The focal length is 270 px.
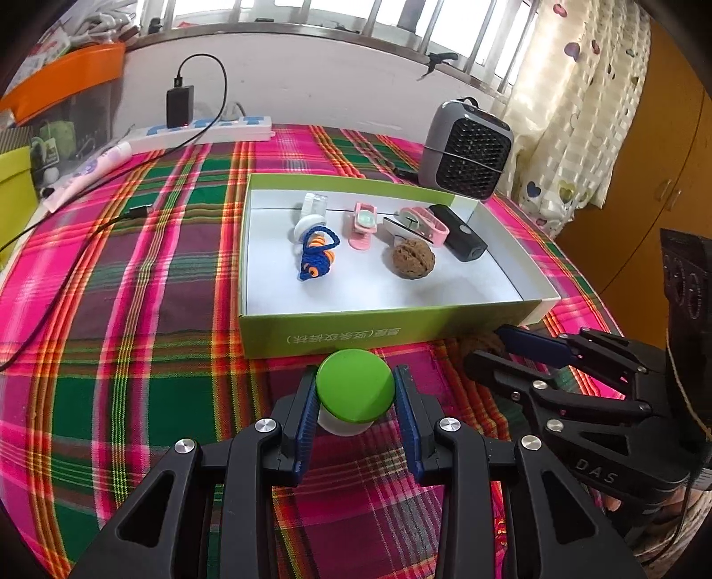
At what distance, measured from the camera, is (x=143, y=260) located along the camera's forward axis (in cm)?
15.4

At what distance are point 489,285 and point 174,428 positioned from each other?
0.254 metres

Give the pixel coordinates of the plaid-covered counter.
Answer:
[134, 312]

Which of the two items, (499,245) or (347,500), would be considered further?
(499,245)

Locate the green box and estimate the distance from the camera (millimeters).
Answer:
(356, 332), 134 millimeters

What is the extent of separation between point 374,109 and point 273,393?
24.25 inches

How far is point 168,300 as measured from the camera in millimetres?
141

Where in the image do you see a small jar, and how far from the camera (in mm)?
(354, 392), 100 mm

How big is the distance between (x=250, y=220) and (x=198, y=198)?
68 mm

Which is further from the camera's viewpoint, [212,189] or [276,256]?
[212,189]

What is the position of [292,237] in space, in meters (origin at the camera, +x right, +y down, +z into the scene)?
(-0.049, -0.050, 0.201)

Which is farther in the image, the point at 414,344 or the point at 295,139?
the point at 295,139

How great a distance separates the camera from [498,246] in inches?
9.95

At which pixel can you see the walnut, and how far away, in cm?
(479, 343), 15.4 cm

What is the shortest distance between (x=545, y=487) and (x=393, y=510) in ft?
0.252

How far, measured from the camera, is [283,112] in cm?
45.5

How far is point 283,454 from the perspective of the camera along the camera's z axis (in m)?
0.070

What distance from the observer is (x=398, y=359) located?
15.5 centimetres

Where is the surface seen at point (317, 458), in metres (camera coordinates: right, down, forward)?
(-0.017, 0.071, 0.110)

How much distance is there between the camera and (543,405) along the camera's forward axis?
95 mm

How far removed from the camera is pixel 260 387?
0.412ft
